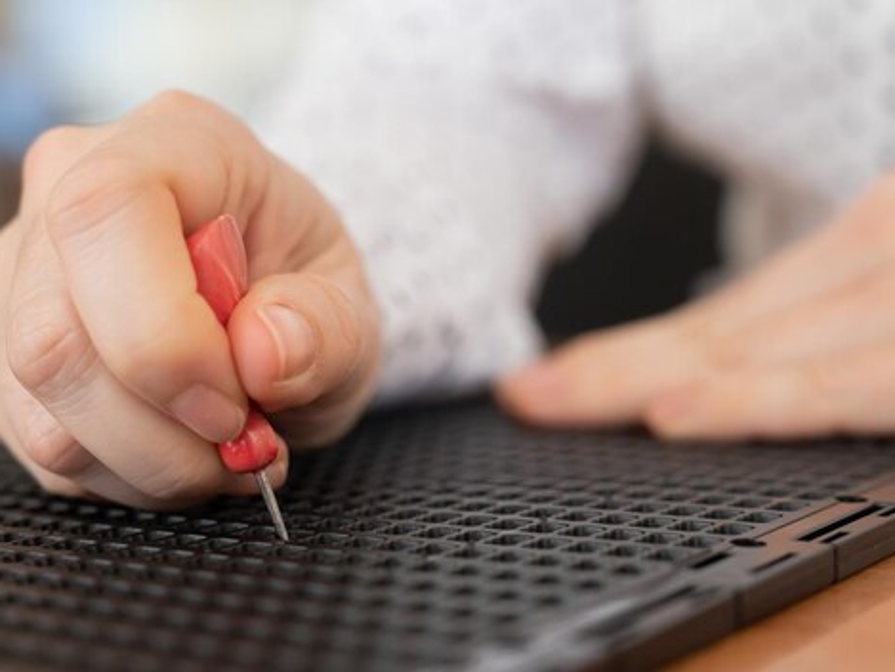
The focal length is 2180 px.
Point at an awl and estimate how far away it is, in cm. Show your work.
Position in the image: (222, 298)
Edges: (210, 222), (283, 539)
Size in the image = sqrt((283 - 210)^2 + (539 - 222)^2) = 325 px
Physical size ≈ 7.2 cm
Distance from the camera = focal length * physical size / size in the image = 2180 * 7.2 / 325 = 48.3 cm
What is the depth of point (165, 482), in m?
0.499
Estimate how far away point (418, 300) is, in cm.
70.2
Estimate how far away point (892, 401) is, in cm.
60.0
